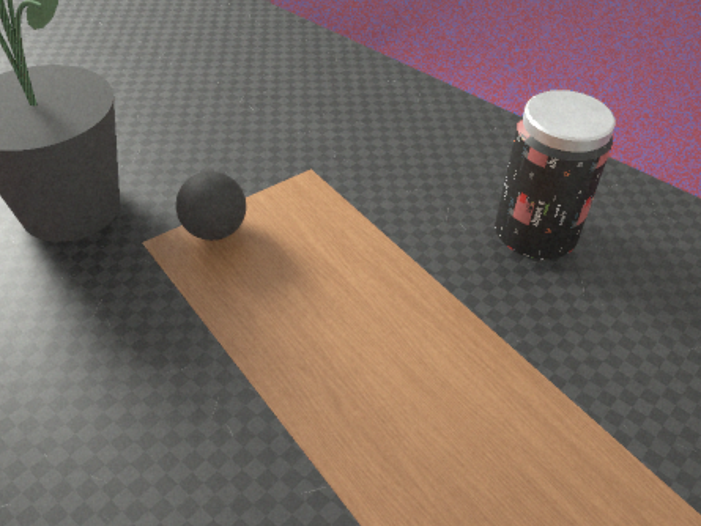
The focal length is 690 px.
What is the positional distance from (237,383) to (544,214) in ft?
1.020

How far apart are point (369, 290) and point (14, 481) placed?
32.2cm

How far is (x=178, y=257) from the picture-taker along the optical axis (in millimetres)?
661

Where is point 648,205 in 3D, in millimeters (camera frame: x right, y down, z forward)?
(319, -62, 730)

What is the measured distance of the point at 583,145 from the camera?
570mm

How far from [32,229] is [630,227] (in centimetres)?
59.7

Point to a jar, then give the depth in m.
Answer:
(553,172), 0.589 m

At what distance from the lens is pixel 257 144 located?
79.1 centimetres

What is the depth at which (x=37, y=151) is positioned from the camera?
1.889 ft

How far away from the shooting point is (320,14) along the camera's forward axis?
100.75 inches

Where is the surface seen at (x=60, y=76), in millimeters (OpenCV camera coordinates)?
(-273, -176, 651)

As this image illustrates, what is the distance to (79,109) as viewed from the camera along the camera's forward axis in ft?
2.013

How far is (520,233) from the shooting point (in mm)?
650

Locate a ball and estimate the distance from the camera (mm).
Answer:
(210, 205), 630 mm

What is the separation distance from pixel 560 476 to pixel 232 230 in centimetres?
36.0

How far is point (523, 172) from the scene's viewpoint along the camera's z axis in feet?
2.000
